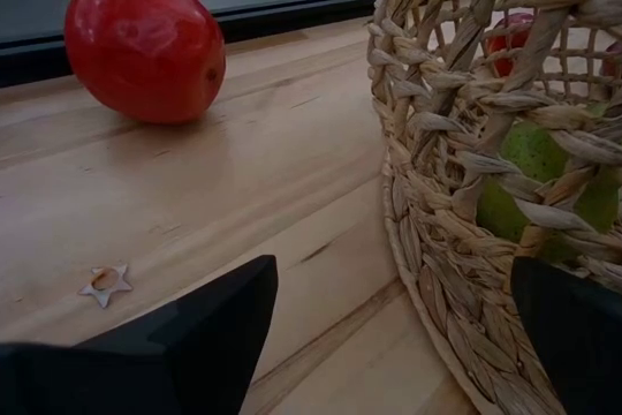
Compared with the jaws, the shiny red tomato is off to the left.
The shiny red tomato lies ahead of the gripper tips, along the gripper axis, by 12.1 centimeters.
In the wrist camera image, the vertical offset of the shiny red tomato from the gripper's pointing line is 6.6 centimeters up.
